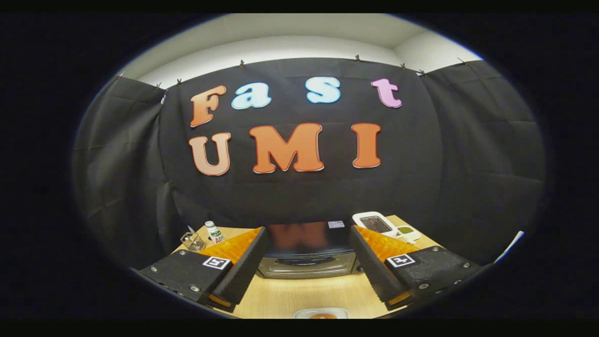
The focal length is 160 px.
Operator: Give the depth of the toaster oven located at (x=307, y=250) relative to the camera.
Robot: 41.8 centimeters.
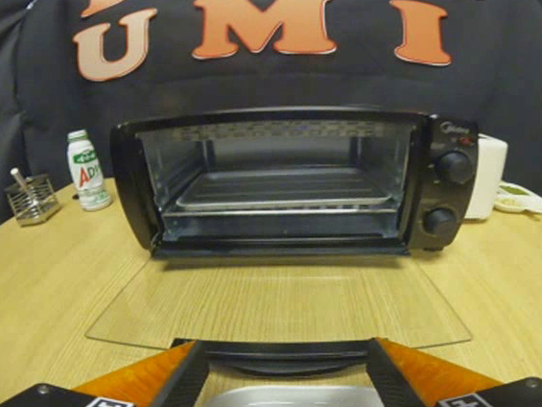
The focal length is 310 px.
Operator: Give the depth of point (x=128, y=202) relative to the camera.
Robot: 32.8 centimeters.
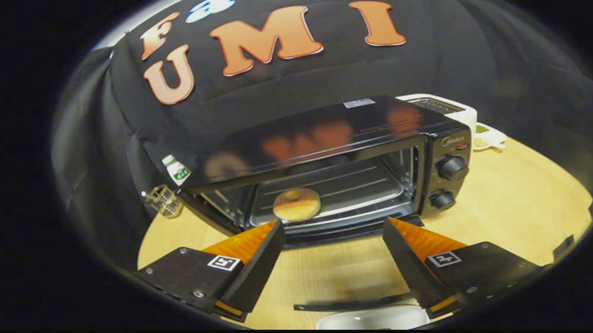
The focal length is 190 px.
Operator: Give the depth of the black toaster oven located at (x=363, y=130) relative to the camera.
Robot: 21.1 centimeters.
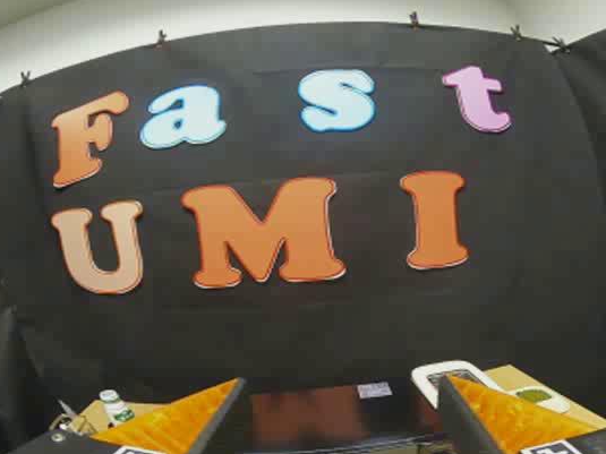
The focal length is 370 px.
Operator: Give the depth of point (x=221, y=359) relative to the camera.
Robot: 85.3 centimeters.
